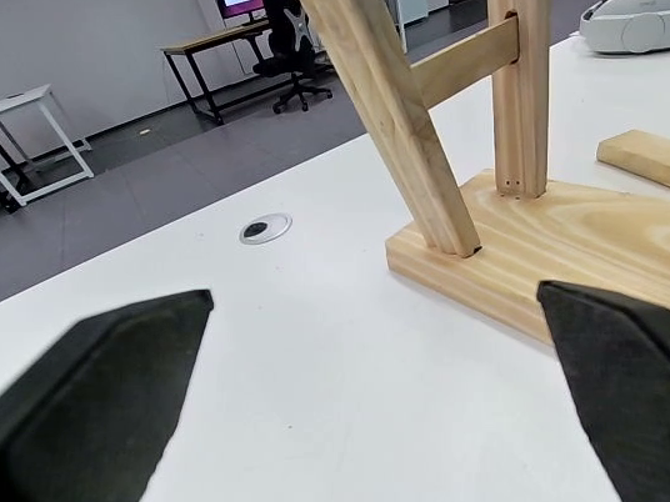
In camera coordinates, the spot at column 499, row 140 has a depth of 27.9 centimetres.
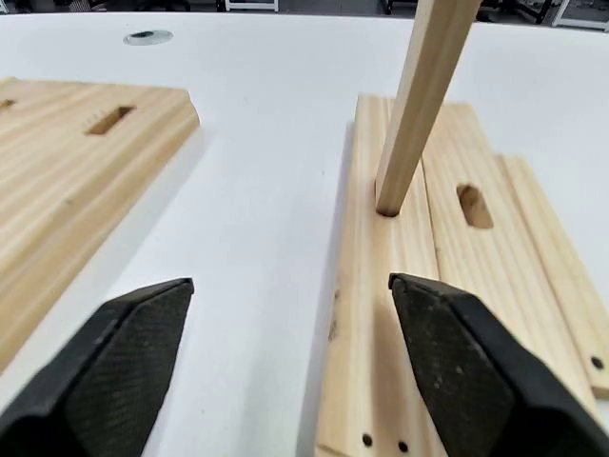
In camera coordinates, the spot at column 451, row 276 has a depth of 11.2 centimetres.
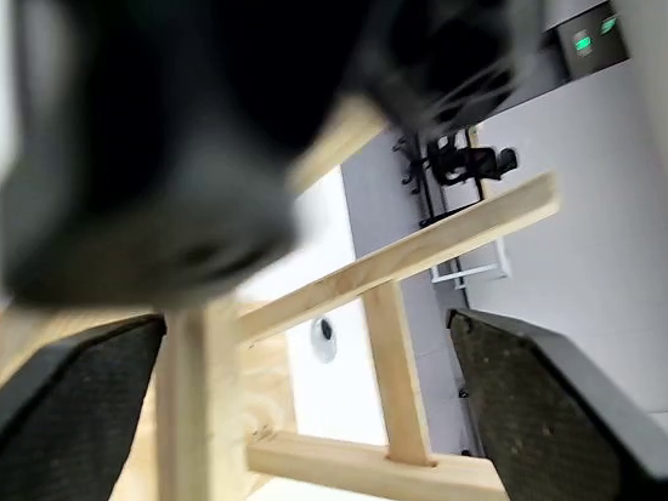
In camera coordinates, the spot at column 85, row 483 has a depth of 6.1 centimetres.
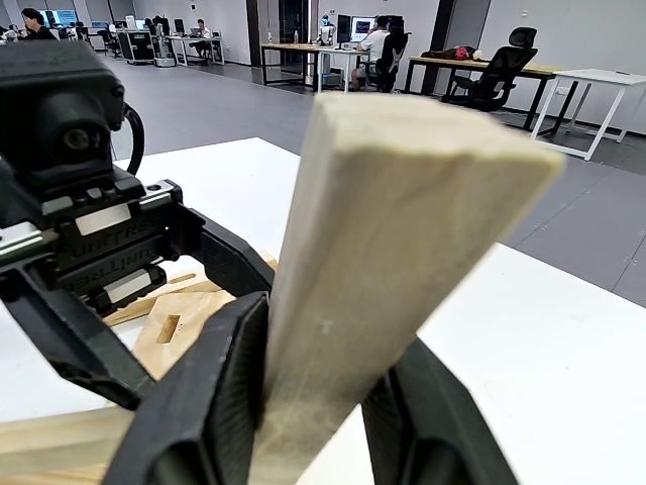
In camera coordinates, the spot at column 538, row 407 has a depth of 23.2 centimetres.
